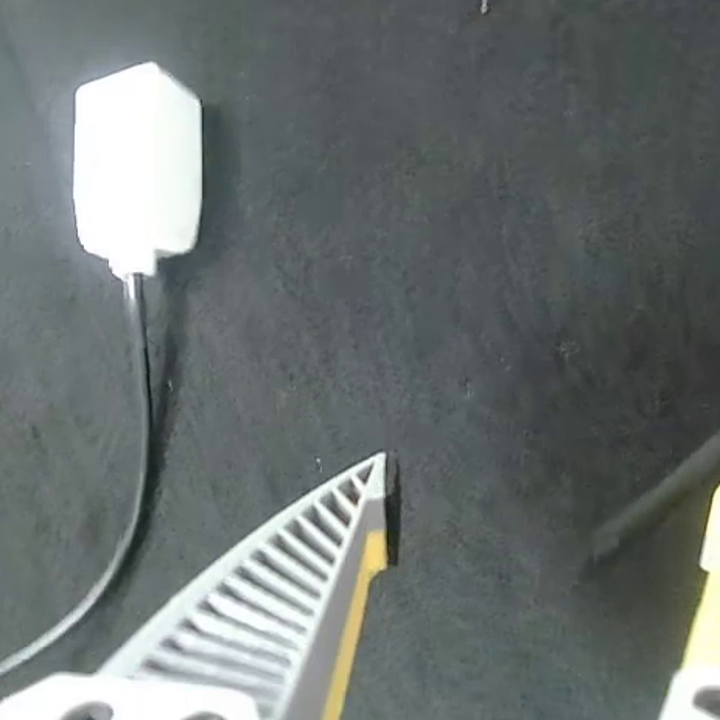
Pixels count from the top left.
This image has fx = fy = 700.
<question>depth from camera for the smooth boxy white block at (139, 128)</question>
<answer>It's roughly 24.4 cm from the lens.</answer>
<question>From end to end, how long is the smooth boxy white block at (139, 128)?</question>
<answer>7.3 cm, roughly.</answer>
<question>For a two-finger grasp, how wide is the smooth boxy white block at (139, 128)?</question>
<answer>roughly 4.5 cm</answer>
